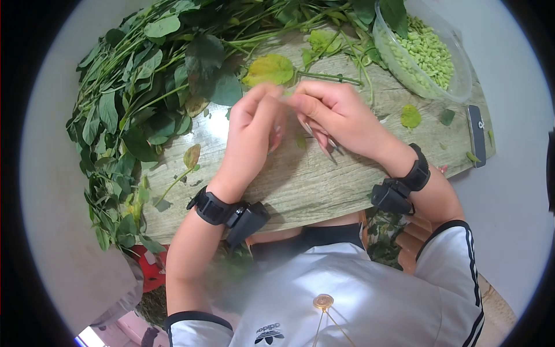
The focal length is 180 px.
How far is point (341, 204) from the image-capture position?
252 mm

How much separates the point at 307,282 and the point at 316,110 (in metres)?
0.261

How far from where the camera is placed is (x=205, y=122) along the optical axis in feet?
0.819

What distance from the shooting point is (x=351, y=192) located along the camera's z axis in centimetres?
25.0

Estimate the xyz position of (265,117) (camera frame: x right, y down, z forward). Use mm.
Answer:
(-23, -52, 163)

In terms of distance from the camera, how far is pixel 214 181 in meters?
0.195

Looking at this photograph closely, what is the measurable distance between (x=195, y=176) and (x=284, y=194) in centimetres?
14.5

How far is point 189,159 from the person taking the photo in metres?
0.252

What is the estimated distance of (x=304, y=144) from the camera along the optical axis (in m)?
0.248

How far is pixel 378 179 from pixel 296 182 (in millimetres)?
126

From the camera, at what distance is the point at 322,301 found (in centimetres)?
21.2

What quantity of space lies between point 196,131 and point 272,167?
13.7 centimetres

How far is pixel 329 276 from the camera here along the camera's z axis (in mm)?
262

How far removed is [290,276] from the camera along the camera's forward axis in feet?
0.911

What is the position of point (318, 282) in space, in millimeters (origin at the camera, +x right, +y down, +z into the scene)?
(47, 182, 251)

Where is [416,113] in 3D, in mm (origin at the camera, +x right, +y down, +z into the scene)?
(218, -101, 235)
